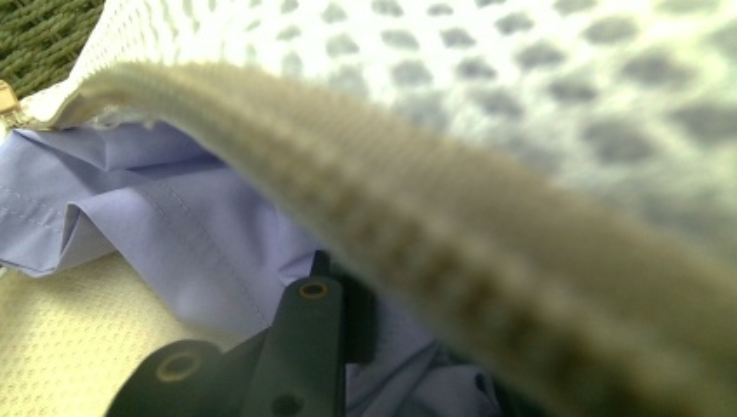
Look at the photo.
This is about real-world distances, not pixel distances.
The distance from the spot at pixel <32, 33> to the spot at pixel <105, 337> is 170 mm.
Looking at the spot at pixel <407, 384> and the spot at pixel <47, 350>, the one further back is the spot at pixel <47, 350>.
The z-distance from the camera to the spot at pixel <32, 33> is 185 mm.
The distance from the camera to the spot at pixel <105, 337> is 109 mm.
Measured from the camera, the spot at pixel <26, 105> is 189 mm away.
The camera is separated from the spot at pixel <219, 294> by 116 mm.
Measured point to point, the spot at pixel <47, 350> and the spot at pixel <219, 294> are 48 mm apart.
